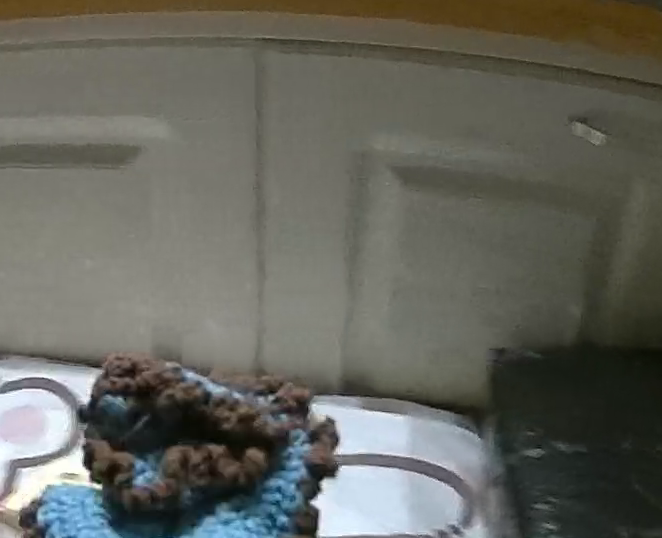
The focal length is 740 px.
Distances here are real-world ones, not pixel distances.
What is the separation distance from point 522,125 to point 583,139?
46 mm

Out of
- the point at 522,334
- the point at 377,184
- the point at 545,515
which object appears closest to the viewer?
the point at 545,515

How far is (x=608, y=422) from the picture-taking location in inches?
18.98

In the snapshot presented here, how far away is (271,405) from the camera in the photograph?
0.128 meters

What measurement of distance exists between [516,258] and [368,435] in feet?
0.590

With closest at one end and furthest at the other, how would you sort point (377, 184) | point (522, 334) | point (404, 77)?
point (404, 77), point (377, 184), point (522, 334)

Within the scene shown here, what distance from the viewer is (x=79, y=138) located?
0.522 metres

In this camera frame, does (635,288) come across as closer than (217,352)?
Yes

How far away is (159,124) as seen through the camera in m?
0.515

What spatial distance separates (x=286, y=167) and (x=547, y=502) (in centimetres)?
28.6

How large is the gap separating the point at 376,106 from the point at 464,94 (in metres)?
0.061

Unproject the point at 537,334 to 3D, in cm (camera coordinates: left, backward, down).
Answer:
(-16.7, -58.2, 4.9)

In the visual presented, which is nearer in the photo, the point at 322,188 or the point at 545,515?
the point at 545,515

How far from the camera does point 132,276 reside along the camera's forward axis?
1.899ft

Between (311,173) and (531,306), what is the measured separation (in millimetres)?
199

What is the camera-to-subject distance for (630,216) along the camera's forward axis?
52.9cm

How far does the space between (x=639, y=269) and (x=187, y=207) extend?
1.151 ft

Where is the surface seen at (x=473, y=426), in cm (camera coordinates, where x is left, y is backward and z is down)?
(-12.0, -60.1, 12.7)

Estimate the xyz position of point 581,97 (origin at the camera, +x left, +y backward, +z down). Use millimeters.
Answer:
(-175, -487, -121)

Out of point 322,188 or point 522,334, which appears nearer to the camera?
point 322,188

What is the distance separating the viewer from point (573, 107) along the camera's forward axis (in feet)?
1.614

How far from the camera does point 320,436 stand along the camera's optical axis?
12.5 cm

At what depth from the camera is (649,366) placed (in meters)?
0.537
